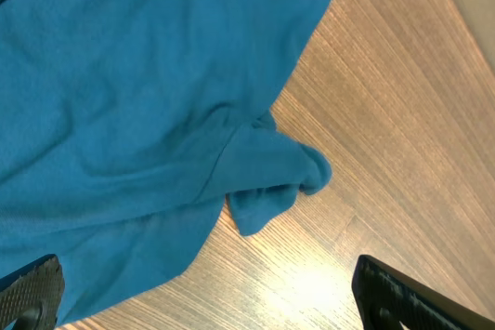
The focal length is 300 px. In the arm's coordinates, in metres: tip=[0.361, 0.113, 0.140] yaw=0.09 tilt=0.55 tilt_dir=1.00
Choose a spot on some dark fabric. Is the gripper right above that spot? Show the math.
Dark fabric: pixel (95, 126)
Going straight down, the gripper lands at: (147, 206)
Error right in the picture: about -0.033 m
Error up in the picture: about 0.054 m
Picture right, in the arm's axes = (cos(yaw), sin(yaw)) = (cos(0.09), sin(0.09)) = (0.996, 0.090)
Picture up, in the arm's axes = (-sin(yaw), cos(yaw)) = (-0.090, 0.996)
Move = error right * picture right + error up * picture up = -0.033 * (0.996, 0.090) + 0.054 * (-0.090, 0.996) = (-0.038, 0.051) m
Goal = tip + move = (0.361, 0.113) + (-0.038, 0.051) = (0.323, 0.164) m
Distance to move = sqrt((-0.038)^2 + 0.051^2) = 0.064 m
Lined up (within 0.02 m)? 0.064 >= 0.02, so no
